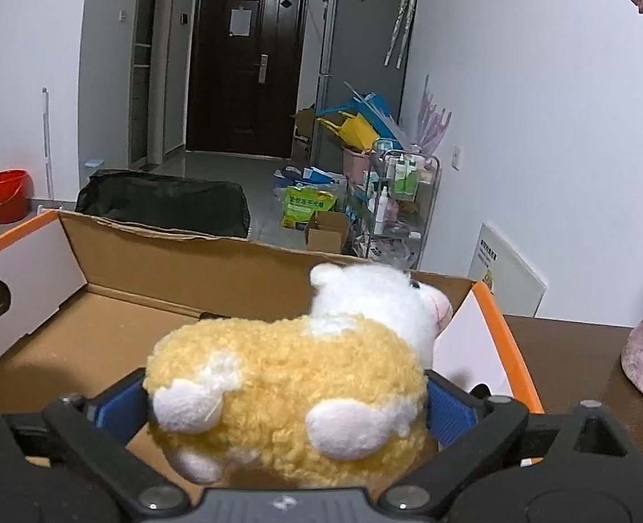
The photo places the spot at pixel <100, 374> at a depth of twenty-three centimetres.
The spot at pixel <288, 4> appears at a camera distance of three hundred eighty-five centimetres.
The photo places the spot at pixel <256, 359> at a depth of twelve centimetres.
